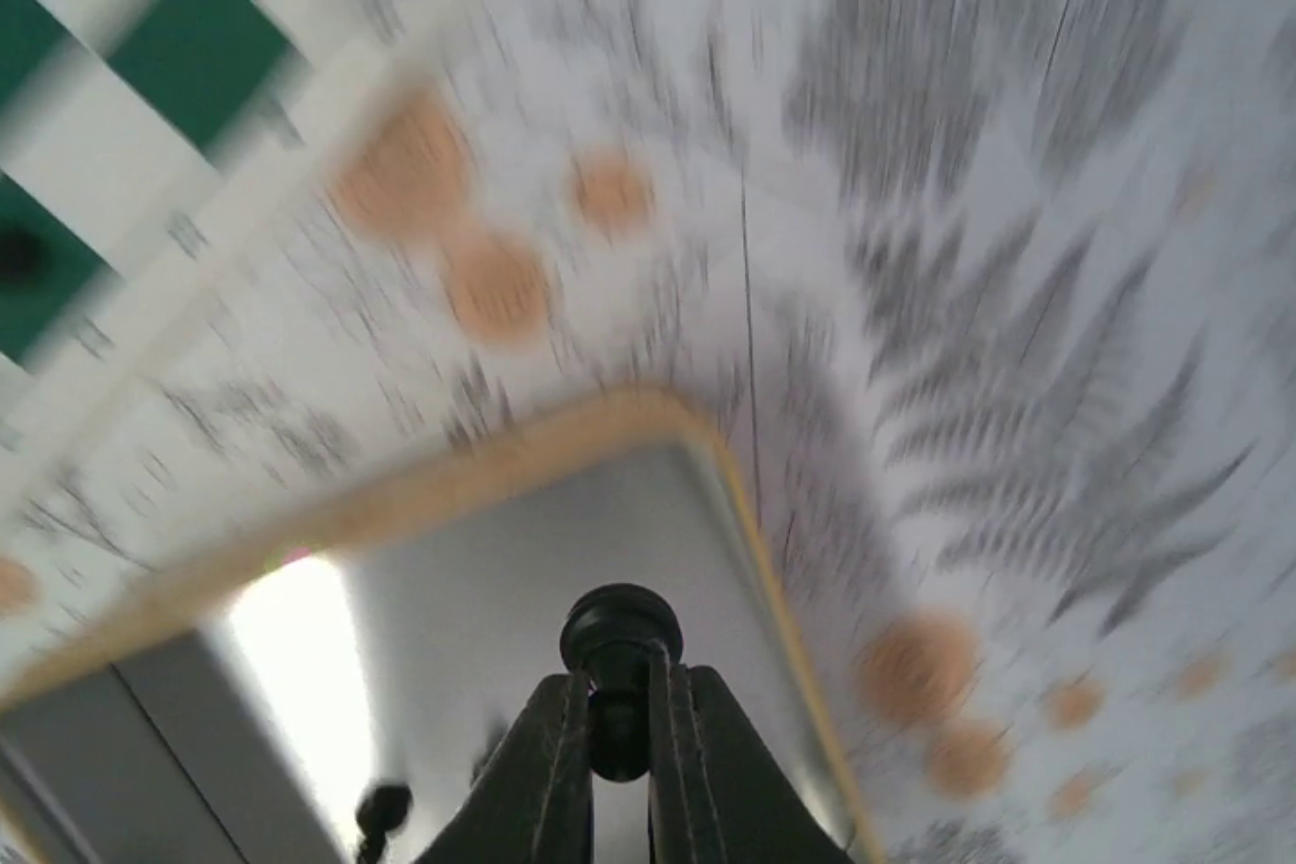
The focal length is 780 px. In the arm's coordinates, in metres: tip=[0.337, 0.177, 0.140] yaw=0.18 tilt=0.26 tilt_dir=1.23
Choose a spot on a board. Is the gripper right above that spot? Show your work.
Board: at (90, 135)
Spot straight below the gripper: (632, 713)
Offset right in the image ≈ -0.117 m
Offset up in the image ≈ 0.087 m
Image right, in the arm's axes = (cos(yaw), sin(yaw)) = (cos(0.18), sin(0.18)) = (0.984, 0.179)
Image up, in the arm's axes = (-sin(yaw), cos(yaw)) = (-0.179, 0.984)
Move = offset right × image right + offset up × image up = -0.117 × (0.984, 0.179) + 0.087 × (-0.179, 0.984) = (-0.131, 0.065) m
New position = tip + move = (0.337, 0.177) + (-0.131, 0.065) = (0.206, 0.242) m
Length of the move = √((-0.131)² + 0.065²) = 0.146 m
Lined up (within 0.02 m)? 0.146 ≥ 0.02, so no
